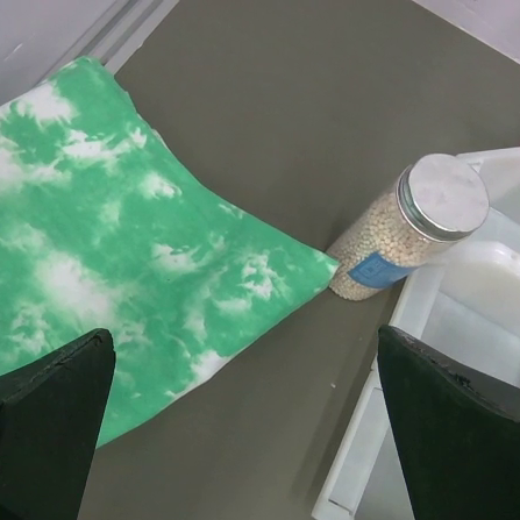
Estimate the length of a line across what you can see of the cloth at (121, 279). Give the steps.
Actual size ~ 26.2 cm
Edges: (5, 105), (193, 387)
Size in pixels = sqrt((193 - 5)**2 + (387 - 105)**2) = 339 px
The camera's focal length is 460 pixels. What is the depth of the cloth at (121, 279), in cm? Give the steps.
Distance from the camera = focal length * actual size / size in pixels = 460 * 26.2 / 339 = 35.6 cm
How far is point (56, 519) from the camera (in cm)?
10.5
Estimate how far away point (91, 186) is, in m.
0.36
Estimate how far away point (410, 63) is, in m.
0.52
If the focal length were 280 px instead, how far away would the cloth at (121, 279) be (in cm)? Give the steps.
Distance from the camera = focal length * actual size / size in pixels = 280 * 26.2 / 339 = 21.6 cm
